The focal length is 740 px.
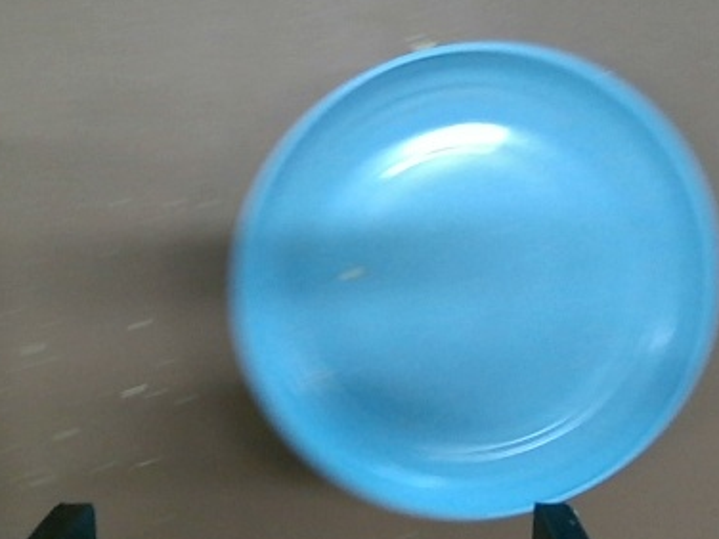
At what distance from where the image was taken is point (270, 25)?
0.307m

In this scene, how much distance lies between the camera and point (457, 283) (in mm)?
324

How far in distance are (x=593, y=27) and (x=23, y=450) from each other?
313 mm

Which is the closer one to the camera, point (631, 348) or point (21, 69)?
point (21, 69)

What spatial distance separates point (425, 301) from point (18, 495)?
204 mm

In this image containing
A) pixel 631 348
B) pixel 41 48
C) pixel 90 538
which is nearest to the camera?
pixel 90 538

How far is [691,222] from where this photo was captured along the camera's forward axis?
306 mm

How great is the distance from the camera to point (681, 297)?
0.316m

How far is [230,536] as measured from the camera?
347 mm

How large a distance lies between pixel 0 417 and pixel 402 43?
241 millimetres

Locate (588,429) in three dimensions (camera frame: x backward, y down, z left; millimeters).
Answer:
(-330, 70, -101)

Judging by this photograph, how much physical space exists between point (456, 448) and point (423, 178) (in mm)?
121

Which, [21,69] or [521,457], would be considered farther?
[521,457]

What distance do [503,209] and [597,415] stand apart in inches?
3.97

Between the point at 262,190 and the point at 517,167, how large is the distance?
0.109m

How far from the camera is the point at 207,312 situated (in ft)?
1.075

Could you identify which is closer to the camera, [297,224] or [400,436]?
[297,224]

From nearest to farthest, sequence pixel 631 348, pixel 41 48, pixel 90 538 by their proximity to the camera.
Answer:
pixel 90 538
pixel 41 48
pixel 631 348

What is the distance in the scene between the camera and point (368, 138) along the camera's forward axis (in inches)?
12.03

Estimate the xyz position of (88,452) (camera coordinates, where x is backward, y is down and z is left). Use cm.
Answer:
(-33.6, 8.2, 12.2)

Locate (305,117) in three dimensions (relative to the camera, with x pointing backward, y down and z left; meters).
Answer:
(-0.289, -0.060, 0.021)

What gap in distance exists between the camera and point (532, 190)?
12.51 inches

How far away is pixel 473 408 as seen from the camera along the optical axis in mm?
334
